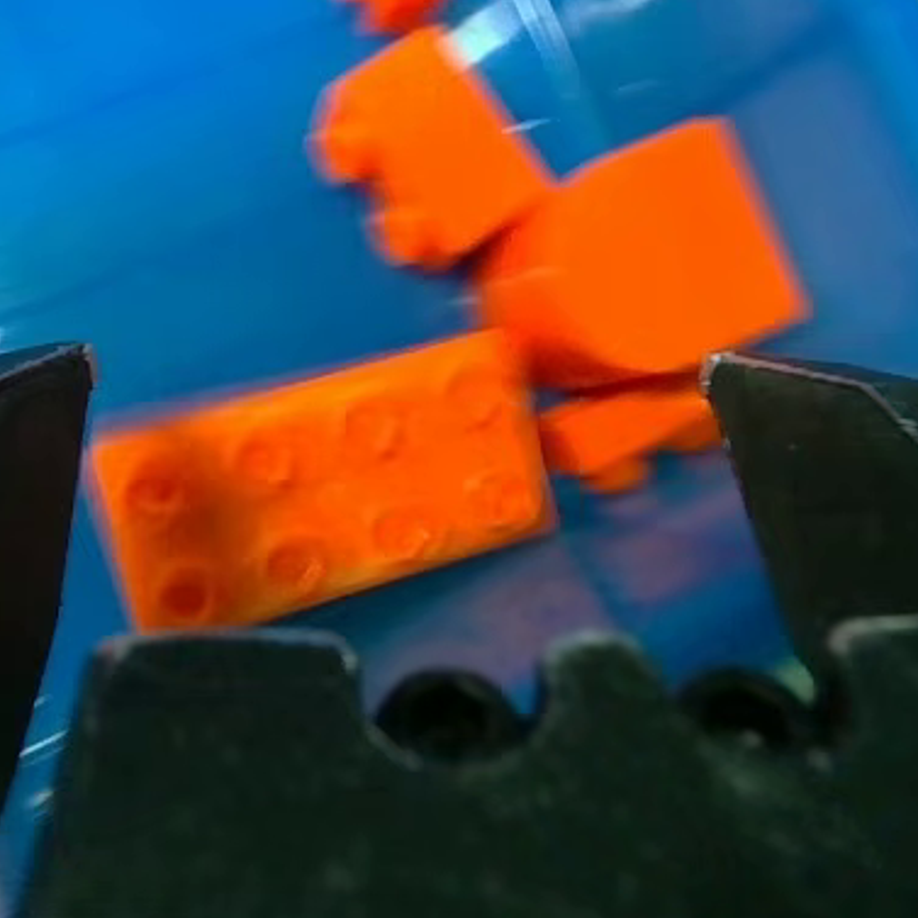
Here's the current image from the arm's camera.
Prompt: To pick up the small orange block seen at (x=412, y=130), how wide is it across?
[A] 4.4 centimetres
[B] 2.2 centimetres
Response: B

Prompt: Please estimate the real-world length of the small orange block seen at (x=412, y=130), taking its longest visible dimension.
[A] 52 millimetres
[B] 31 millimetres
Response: B

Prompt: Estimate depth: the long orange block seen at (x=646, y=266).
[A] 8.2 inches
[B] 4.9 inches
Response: B

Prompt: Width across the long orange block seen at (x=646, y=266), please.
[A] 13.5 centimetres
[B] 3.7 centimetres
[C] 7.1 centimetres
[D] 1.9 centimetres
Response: B

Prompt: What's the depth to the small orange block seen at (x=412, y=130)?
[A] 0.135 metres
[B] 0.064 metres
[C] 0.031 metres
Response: A

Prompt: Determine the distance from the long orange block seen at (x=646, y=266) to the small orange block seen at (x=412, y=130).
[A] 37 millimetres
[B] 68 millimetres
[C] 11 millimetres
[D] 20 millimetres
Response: A

